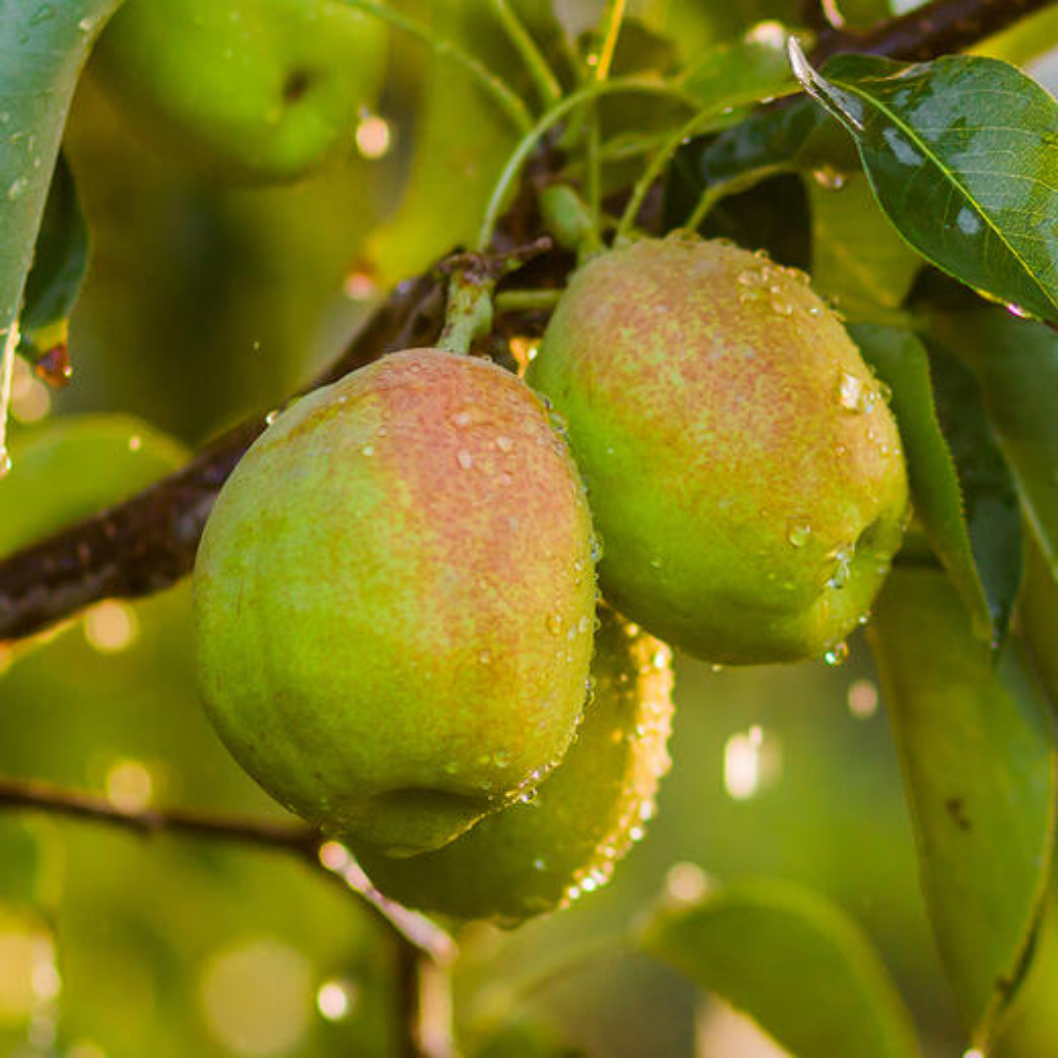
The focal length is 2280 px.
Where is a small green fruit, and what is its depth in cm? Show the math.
Position in the image: (399, 599)
Edge pixels: (367, 839), (436, 350)
Span in the image = √((436 - 367)² + (839 - 350)²) = 494 px
Actual span ≈ 6.4 cm
Distance from the camera = focal length · actual span / span in the image = 2280 · 6.4 / 494 = 29.5 cm
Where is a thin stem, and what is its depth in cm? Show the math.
Position in the image: (554, 121)
Edge pixels: (477, 243), (648, 78)
Span in the image = √((648 - 477)² + (243 - 78)²) = 238 px
Actual span ≈ 3.7 cm
Distance from the camera = focal length · actual span / span in the image = 2280 · 3.7 / 238 = 35.4 cm
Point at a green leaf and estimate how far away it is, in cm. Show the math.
Position in the image: (928, 458)
Edge pixels: (884, 328), (985, 637)
Span in the image = √((985 - 884)² + (637 - 328)²) = 325 px
Actual span ≈ 4.8 cm
Distance from the camera = focal length · actual span / span in the image = 2280 · 4.8 / 325 = 33.7 cm
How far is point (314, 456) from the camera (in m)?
0.30
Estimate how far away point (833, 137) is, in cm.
33.8
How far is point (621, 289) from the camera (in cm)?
32.6
